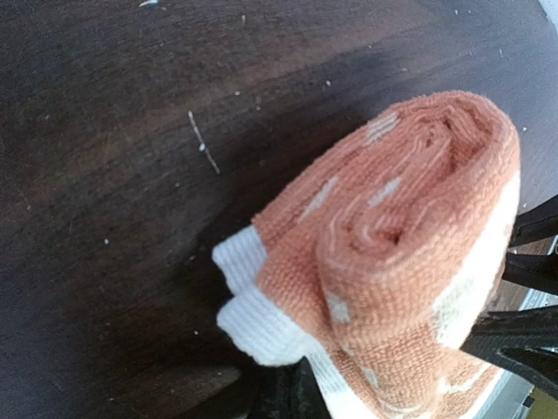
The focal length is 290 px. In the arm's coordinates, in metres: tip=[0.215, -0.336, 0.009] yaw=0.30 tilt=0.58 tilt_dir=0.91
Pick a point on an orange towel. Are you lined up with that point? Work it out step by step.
Orange towel: pixel (363, 274)
Spot straight below the gripper: (286, 366)
Error right in the image: about -0.005 m, after correcting for the viewing angle (in raw pixels, the point is right of the landing spot)
Error up in the image: about 0.047 m
Image right, in the arm's axes = (cos(yaw), sin(yaw)) = (cos(0.30), sin(0.30)) = (0.955, 0.296)
Image up, in the arm's axes = (-sin(yaw), cos(yaw)) = (-0.296, 0.955)
Move = error right * image right + error up * image up = -0.005 * (0.955, 0.296) + 0.047 * (-0.296, 0.955) = (-0.019, 0.043) m
Target = tip + move = (0.215, -0.336) + (-0.019, 0.043) = (0.196, -0.293) m
Length of the move = sqrt((-0.019)^2 + 0.043^2) = 0.047 m
Lined up (within 0.02 m)? 0.047 >= 0.02, so no
